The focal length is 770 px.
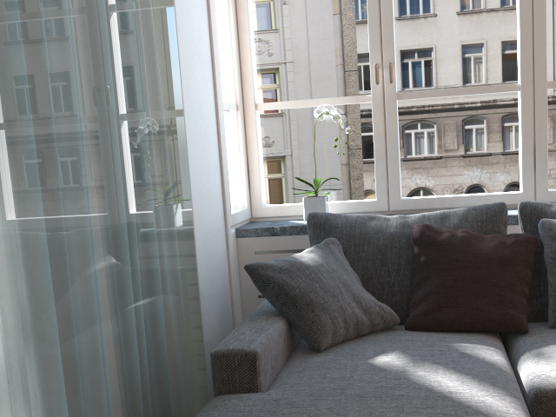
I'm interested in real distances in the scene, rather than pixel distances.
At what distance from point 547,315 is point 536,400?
0.79 metres

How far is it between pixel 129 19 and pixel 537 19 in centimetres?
199

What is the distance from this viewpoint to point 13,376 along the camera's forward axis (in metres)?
1.63

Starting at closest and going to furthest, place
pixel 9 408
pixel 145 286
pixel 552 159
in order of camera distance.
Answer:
pixel 9 408 < pixel 145 286 < pixel 552 159

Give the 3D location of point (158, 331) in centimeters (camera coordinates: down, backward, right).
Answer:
(40, -250, -39)

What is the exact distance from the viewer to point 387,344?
106 inches

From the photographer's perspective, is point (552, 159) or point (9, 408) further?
point (552, 159)

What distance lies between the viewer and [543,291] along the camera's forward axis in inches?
116

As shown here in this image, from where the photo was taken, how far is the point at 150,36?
2620 mm

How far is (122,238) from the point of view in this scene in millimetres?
2262

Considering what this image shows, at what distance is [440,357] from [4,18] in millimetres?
1630

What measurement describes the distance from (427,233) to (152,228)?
1.12 m

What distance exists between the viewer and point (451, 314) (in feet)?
9.25

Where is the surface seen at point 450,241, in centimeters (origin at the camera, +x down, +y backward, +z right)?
(13, -297, 67)

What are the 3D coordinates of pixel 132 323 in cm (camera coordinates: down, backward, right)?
(34, -229, -44)

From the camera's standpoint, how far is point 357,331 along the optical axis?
2.80 meters

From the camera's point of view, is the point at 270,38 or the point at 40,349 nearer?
the point at 40,349

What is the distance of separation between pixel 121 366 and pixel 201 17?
1611 mm

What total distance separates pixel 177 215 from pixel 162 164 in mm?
216

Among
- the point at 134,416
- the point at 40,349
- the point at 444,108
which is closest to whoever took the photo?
the point at 40,349

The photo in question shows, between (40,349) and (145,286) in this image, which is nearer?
(40,349)

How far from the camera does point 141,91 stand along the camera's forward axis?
8.20 feet

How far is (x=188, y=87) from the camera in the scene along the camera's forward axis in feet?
9.81
